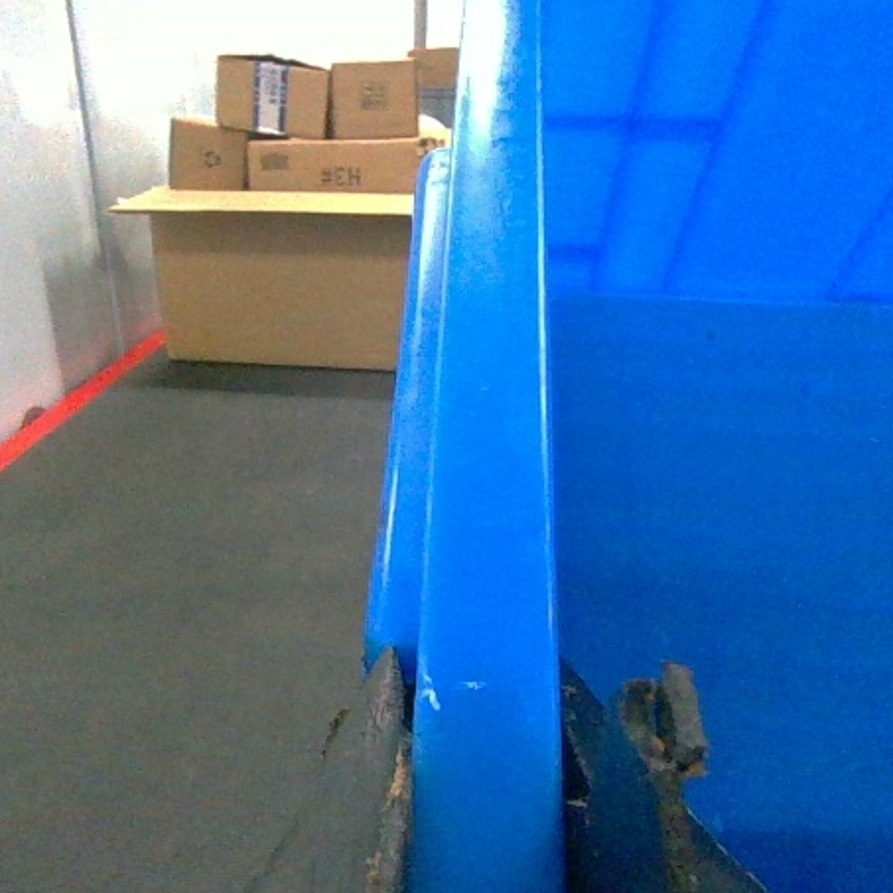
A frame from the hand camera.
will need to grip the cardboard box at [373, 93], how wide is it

It's about 11.1 centimeters across.

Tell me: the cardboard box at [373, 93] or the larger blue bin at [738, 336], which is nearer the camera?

Pretty sure it's the larger blue bin.

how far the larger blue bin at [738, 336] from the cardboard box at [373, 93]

Approximately 87.8 centimeters.

